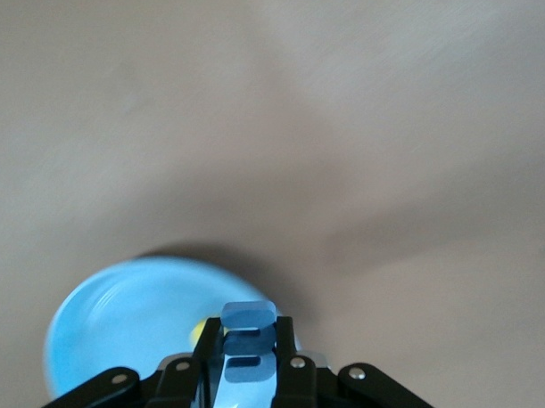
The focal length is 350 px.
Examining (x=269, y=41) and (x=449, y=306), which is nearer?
(x=269, y=41)

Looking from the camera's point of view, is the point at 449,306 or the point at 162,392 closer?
the point at 162,392

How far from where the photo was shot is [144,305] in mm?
261

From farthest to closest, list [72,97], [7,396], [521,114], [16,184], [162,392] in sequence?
[7,396] → [16,184] → [72,97] → [521,114] → [162,392]

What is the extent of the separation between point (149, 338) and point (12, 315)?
0.403ft

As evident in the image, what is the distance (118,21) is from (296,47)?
115 millimetres

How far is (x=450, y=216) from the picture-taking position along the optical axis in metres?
0.23

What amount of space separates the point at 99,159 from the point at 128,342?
14.4 cm

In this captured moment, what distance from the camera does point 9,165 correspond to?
251mm

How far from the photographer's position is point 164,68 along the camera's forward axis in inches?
8.76

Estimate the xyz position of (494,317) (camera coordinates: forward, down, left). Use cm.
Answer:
(24.2, 8.0, -15.7)

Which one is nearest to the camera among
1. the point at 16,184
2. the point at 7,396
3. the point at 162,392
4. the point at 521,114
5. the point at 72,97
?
the point at 162,392

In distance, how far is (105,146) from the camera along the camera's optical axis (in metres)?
0.24

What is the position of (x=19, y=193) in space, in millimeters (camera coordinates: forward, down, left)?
(256, -8, 189)

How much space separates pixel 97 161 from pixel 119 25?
9.1 centimetres

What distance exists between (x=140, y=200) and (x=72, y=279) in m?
0.09

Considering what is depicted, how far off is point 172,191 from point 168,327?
106 mm

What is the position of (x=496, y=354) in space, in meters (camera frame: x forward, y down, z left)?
(0.249, 0.109, -0.163)

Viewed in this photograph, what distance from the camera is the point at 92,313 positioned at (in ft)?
0.86

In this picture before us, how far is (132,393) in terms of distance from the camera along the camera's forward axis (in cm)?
10.6

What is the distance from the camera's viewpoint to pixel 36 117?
23.9 centimetres

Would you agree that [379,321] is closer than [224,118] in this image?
No

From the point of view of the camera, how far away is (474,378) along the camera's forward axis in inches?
10.06
